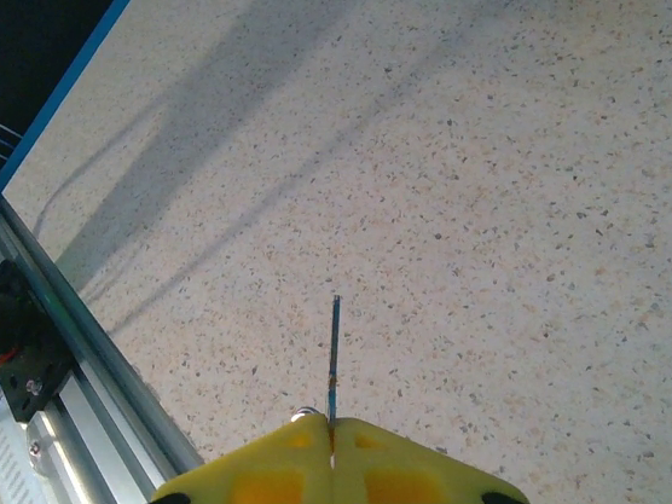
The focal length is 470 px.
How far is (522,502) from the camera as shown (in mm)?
61

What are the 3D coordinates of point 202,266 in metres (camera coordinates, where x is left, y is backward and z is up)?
(0.100, -0.352, -0.011)

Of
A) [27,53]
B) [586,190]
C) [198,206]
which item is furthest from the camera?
[27,53]

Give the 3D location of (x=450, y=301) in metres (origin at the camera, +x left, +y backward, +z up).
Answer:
(-0.059, -0.247, -0.026)

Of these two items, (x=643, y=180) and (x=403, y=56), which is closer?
(x=643, y=180)

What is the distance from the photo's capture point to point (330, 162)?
326mm

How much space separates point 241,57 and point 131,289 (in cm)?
22.8

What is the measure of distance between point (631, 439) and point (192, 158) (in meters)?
0.364

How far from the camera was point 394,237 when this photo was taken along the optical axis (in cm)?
27.8

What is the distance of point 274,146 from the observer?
36.2cm

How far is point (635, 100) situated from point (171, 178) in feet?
1.129

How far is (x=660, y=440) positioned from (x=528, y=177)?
0.134 m

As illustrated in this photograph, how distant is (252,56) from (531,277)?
317 millimetres

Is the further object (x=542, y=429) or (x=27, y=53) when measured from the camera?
(x=27, y=53)

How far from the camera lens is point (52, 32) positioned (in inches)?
25.26

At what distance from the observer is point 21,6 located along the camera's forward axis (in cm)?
60.7

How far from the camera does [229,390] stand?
296 mm

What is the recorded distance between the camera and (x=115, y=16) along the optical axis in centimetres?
62.9

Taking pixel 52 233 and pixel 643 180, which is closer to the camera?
pixel 643 180

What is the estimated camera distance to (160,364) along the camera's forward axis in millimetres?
337

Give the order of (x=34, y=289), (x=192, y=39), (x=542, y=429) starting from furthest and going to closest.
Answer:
1. (x=192, y=39)
2. (x=34, y=289)
3. (x=542, y=429)

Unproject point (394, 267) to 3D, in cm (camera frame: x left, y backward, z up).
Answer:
(-3.3, -27.0, -0.9)

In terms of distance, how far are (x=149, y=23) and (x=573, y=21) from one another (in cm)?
47.7
